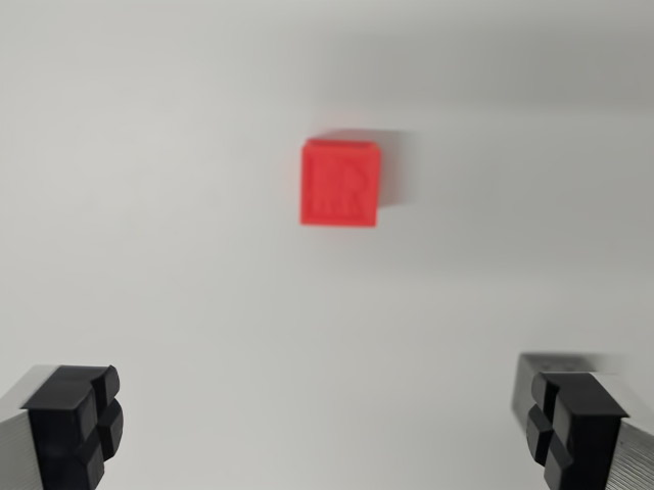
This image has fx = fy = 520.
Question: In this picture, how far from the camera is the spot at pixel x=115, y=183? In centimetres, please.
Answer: 41.0 cm

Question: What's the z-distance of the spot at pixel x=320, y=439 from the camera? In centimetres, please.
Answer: 47.4 cm

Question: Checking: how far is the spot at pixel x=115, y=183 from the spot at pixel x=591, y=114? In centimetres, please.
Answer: 36.7 cm

